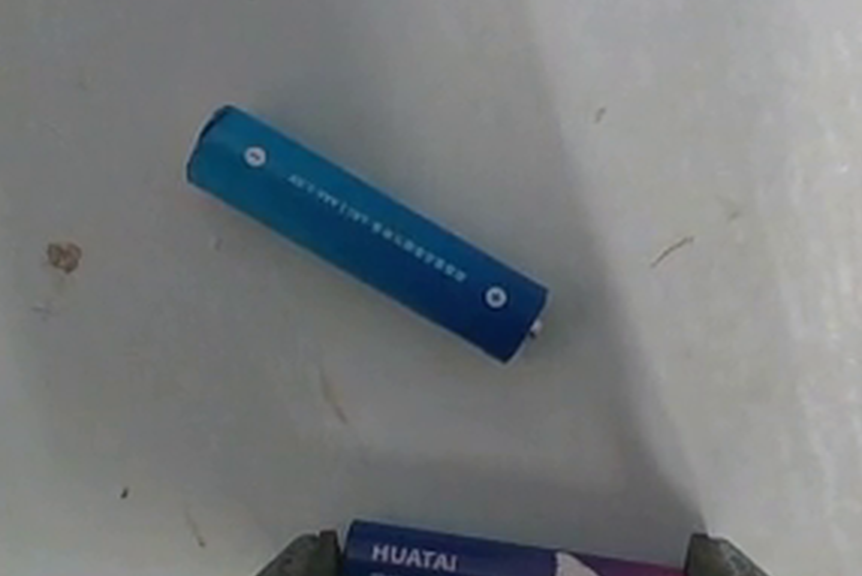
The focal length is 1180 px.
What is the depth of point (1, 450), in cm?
15.1
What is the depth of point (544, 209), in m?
0.142
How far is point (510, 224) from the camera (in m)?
0.143
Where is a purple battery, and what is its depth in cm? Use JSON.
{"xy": [396, 565], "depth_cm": 14.9}
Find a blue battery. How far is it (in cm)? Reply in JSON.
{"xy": [248, 164], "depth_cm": 13.2}
